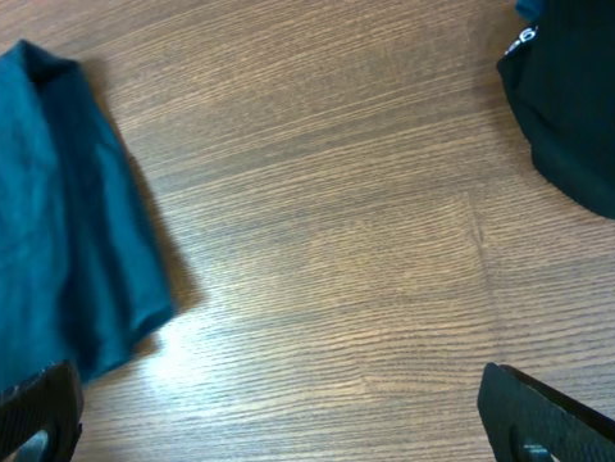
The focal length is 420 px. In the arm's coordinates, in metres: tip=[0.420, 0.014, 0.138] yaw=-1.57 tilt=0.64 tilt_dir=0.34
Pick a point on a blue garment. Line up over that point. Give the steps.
Blue garment: at (27, 282)
Where the gripper would land: (351, 333)
Offset right in the picture ≈ -0.221 m
Offset up in the picture ≈ 0.028 m
Picture right, in the arm's axes = (cos(yaw), sin(yaw)) = (cos(-1.57), sin(-1.57)) = (0.001, -1.000)
Picture up, in the arm's axes = (-sin(yaw), cos(yaw)) = (1.000, 0.001)
Move = offset right · picture right + offset up · picture up = -0.221 · (0.001, -1.000) + 0.028 · (1.000, 0.001) = (0.028, 0.221) m
Goal = tip + move = (0.420, 0.014) + (0.028, 0.221) = (0.448, 0.235) m
Distance to move = √(0.028² + 0.221²) = 0.223 m
Already lined up (within 0.02 m)? 0.223 ≥ 0.02, so no
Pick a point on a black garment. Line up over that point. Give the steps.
Black garment: at (602, 69)
Where the gripper would land: (351, 333)
Offset right in the picture ≈ 0.126 m
Offset up in the picture ≈ 0.130 m
Picture right, in the arm's axes = (cos(yaw), sin(yaw)) = (cos(-1.57), sin(-1.57)) = (0.001, -1.000)
Picture up, in the arm's axes = (-sin(yaw), cos(yaw)) = (1.000, 0.001)
Move = offset right · picture right + offset up · picture up = 0.126 · (0.001, -1.000) + 0.130 · (1.000, 0.001) = (0.130, -0.126) m
Goal = tip + move = (0.420, 0.014) + (0.130, -0.126) = (0.550, -0.112) m
Distance to move = √(0.130² + (-0.126)²) = 0.181 m
Already lined up (within 0.02 m)? 0.181 ≥ 0.02, so no
